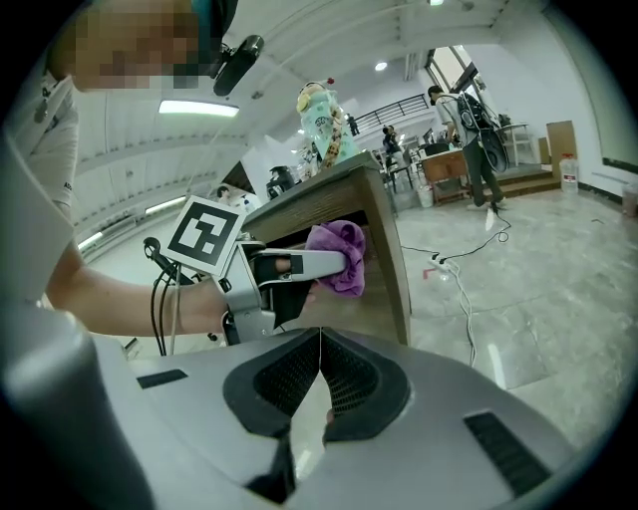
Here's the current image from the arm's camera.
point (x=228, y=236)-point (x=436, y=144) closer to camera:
point (x=228, y=236)
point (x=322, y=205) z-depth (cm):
21.3
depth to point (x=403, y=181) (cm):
259.5
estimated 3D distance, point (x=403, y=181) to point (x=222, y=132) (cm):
380.5
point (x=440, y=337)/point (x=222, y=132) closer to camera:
point (x=440, y=337)
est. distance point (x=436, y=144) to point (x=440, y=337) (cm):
291.1
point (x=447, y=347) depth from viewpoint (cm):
48.5
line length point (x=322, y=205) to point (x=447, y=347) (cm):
77.7
